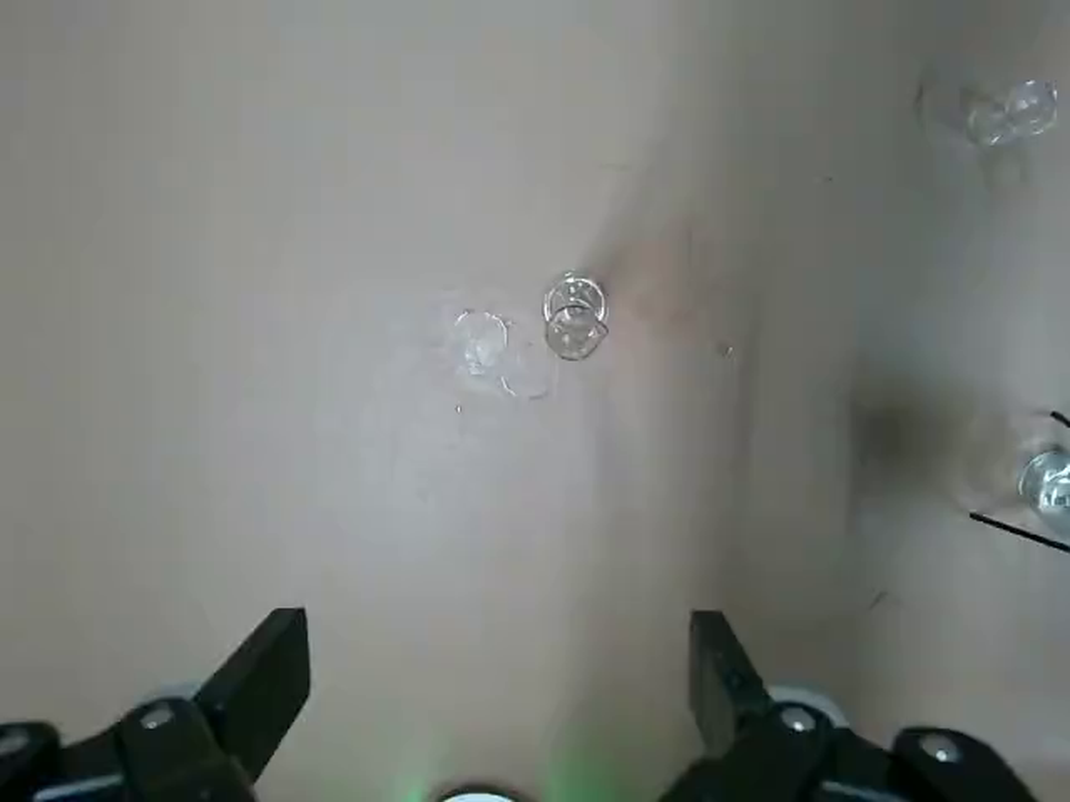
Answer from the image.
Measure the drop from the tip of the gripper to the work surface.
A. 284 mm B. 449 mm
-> B
